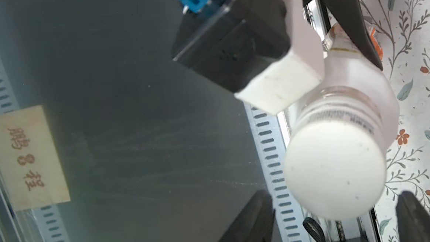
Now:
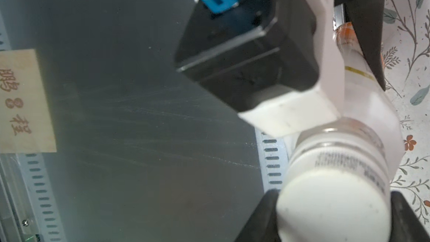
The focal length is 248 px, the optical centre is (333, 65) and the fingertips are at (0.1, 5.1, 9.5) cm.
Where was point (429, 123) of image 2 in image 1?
[418, 115]
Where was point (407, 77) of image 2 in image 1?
[391, 75]
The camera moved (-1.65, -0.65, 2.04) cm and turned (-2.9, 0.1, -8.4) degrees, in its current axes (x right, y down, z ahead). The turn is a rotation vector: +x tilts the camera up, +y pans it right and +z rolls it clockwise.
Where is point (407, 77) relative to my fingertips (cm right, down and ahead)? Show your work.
Match in image 1: (391, 75)
Lens distortion: small
With the camera's turn undone = (391, 75) rotated by (2.9, -0.1, 8.4) degrees = (389, 71)
Disparity in x = 389 - 407 = -18 px
Pixels from centre = 389 - 333 = 56 px
Depth = (focal length · move right - pixels from centre · move ahead) / disparity = (248 · (-1.65) - 56 · 2.04) / (-18) = (-409.2 - 114.24) / (-18) = -523.44 / (-18) = 29.1 cm
Right of the camera = (x - centre x) · depth / focal length = (407 - 333) · 29.1 / 248 = 8.7 cm
Down from the camera = (y - centre y) · depth / focal length = (77 - 65) · 29.1 / 248 = 1.4 cm
Offset = (right, down, depth) - fingertips = (8.7, 1.4, 29.1) - (0.1, 5.1, 9.5) = (8.6, -3.7, 19.6) cm
Would the fingertips close on that exact spot? no
